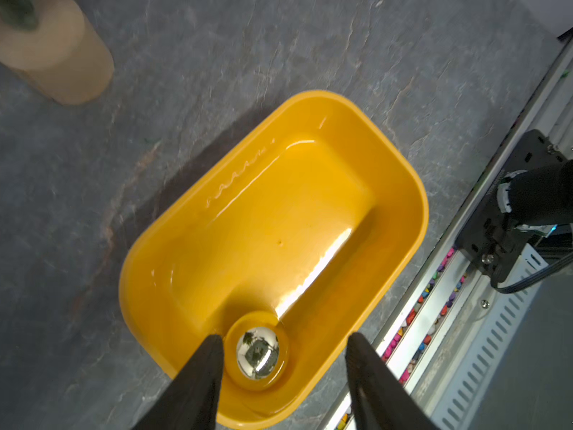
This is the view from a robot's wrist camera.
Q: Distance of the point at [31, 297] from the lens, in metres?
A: Approx. 0.210 metres
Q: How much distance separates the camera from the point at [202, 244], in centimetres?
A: Approx. 24.0 centimetres
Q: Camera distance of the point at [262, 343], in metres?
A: Approx. 0.197 metres
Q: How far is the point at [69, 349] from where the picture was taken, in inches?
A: Approx. 8.3 inches
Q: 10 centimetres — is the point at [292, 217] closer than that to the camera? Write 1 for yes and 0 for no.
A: 0
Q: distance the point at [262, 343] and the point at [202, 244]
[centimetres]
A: Approx. 10.4 centimetres
